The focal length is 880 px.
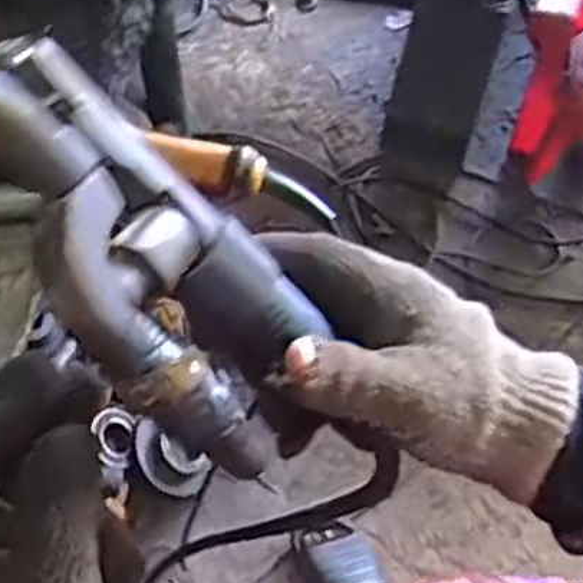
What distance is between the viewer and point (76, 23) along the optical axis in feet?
2.217

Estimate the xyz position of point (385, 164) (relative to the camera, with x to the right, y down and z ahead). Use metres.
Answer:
(0.172, -0.235, 1.615)

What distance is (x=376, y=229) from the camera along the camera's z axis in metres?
1.545

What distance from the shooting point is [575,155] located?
1.518m

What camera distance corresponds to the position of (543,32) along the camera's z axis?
138.0 centimetres

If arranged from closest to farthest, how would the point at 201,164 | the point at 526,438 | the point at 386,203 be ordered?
1. the point at 526,438
2. the point at 201,164
3. the point at 386,203

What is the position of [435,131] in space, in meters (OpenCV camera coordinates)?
(0.254, -0.284, 1.550)

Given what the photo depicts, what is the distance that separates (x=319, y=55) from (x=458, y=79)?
0.316 metres

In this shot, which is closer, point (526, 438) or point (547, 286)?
point (526, 438)

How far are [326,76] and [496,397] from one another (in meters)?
1.384

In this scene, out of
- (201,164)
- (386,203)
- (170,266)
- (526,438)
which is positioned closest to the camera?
(170,266)

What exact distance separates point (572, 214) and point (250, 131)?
1.939 ft

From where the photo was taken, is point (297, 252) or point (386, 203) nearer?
point (297, 252)

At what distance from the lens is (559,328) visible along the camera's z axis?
151.2 cm

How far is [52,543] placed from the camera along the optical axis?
0.301 meters

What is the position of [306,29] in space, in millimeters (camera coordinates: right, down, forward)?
(30, -517, 1697)

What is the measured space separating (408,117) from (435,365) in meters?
1.270

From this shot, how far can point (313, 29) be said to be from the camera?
1704 mm

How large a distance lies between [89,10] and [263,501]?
0.912 metres

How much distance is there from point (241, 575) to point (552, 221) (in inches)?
31.13

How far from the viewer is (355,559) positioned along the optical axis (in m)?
1.302

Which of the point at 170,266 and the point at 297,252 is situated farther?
the point at 297,252

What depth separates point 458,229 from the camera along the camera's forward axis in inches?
61.54
